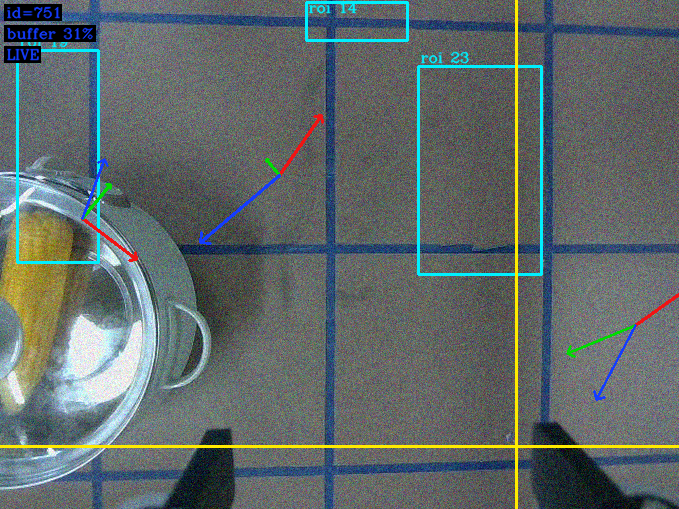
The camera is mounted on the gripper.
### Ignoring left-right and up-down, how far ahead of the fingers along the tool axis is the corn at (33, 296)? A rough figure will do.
26cm

